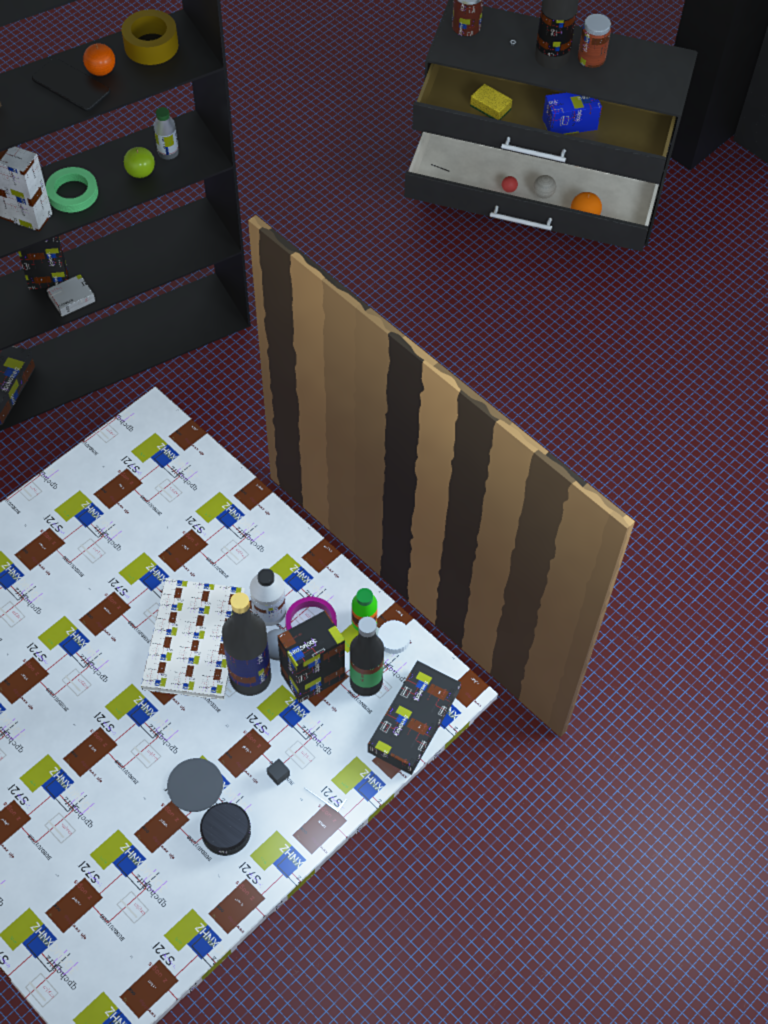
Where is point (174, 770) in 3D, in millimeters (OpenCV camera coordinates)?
(-365, 450, 2603)

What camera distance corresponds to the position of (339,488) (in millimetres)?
3426

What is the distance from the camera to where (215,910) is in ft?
8.15

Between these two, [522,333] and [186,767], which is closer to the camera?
[186,767]

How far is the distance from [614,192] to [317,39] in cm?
114.2

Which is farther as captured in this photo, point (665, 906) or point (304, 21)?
point (304, 21)

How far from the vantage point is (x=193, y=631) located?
2.72 metres

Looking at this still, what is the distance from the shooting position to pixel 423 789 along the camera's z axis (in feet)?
10.88

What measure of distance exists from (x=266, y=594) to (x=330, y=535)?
0.98 meters

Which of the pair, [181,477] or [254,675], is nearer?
[254,675]

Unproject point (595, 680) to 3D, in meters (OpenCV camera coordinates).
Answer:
(0.489, 0.390, 3.459)

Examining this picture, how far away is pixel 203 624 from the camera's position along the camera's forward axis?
8.962 ft

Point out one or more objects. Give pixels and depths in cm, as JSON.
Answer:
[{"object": "block", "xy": [278, 772], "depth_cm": 257.9}, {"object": "book", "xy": [190, 640], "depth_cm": 271.5}]

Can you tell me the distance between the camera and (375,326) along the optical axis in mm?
2786

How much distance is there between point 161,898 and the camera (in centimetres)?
249.3

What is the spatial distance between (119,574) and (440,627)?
0.96 m

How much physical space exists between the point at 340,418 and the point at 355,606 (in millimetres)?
610

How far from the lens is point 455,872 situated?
322.3 centimetres
